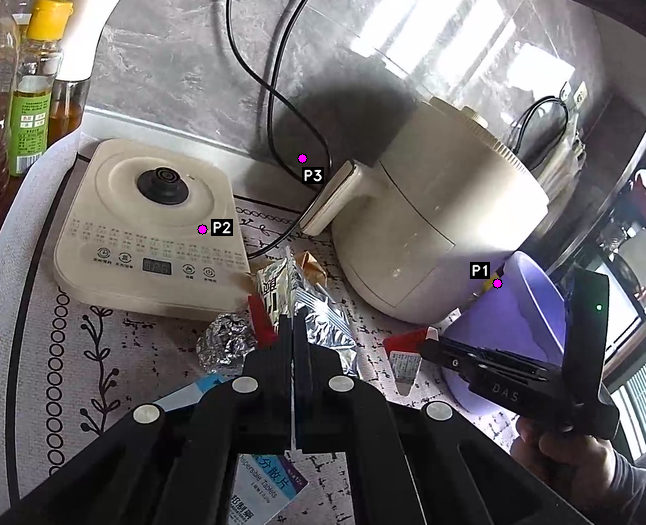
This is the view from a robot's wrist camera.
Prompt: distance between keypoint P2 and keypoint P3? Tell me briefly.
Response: Best guess: 8.4 inches.

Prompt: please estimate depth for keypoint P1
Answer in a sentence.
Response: It's roughly 13.8 inches from the lens.

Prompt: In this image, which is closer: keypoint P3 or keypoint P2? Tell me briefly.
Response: Keypoint P2, it seems.

